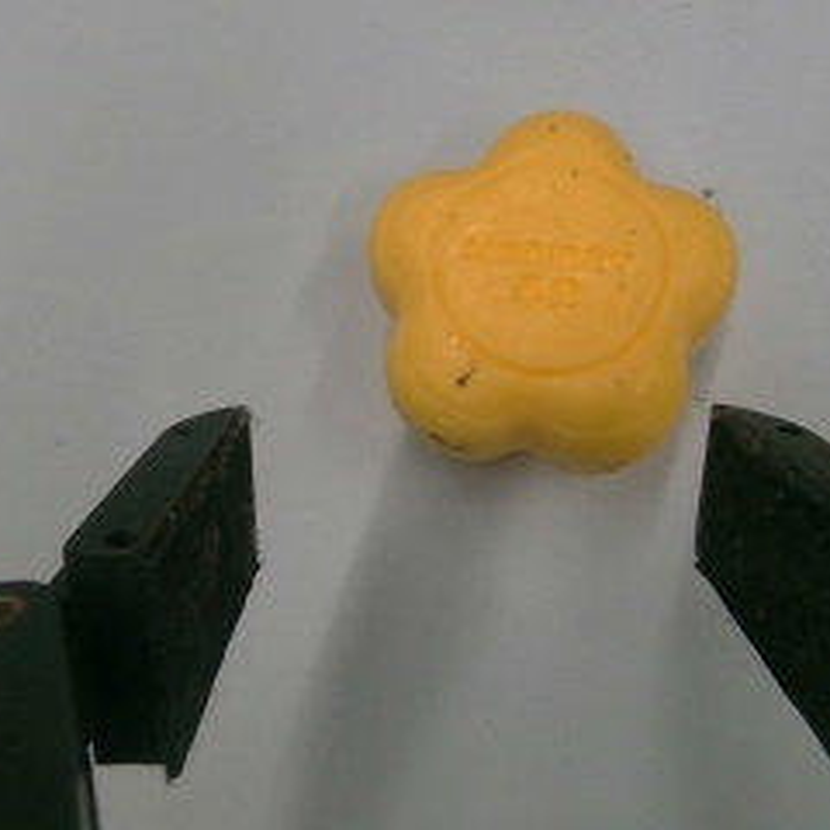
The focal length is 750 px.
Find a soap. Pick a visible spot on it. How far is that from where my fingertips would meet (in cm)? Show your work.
Where the fingertips would meet: at (465, 465), depth: about 11.4 cm
Soap: at (551, 288), depth: about 12.2 cm
Ahead = object depth - fingertip depth = 12.2 - 11.4 = 0.8 cm
Right of the fingertips: about 1.5 cm
Down from the fingertips: about -2.8 cm
Total distance = sqrt(ahead^2 + right^2 + down^2) = sqrt(0.8^2 + 1.5^2 + (-2.8)^2) = 3.3 cm
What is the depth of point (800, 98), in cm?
15.7
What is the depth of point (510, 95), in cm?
16.5
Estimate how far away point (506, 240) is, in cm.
12.5
